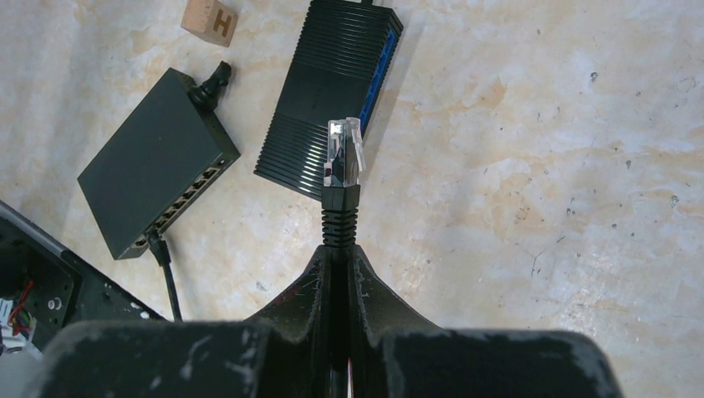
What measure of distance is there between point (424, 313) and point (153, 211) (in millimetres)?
248

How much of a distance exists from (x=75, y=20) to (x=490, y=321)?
20.94 inches

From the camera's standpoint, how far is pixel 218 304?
31.7cm

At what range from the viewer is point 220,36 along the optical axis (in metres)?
0.311

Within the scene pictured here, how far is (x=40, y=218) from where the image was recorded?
1.388ft

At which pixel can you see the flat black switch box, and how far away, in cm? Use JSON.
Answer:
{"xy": [153, 178], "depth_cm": 31.9}

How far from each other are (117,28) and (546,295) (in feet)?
1.557

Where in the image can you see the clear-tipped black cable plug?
(342, 153)

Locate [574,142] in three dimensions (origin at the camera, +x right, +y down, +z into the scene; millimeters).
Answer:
(137, -37, 219)

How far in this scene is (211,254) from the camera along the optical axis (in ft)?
1.059

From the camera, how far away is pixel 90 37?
39.9cm

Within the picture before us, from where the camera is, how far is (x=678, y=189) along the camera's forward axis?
0.653ft

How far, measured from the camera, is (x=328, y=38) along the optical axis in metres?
0.255

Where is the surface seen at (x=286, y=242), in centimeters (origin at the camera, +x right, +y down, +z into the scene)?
(-5.4, 3.4, 29.4)

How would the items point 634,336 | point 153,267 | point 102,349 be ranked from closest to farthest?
point 102,349
point 634,336
point 153,267

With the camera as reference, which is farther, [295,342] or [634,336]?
[634,336]

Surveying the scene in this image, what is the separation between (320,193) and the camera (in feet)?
0.831

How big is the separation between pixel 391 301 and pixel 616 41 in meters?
0.228

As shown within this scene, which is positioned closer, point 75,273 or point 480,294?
point 480,294
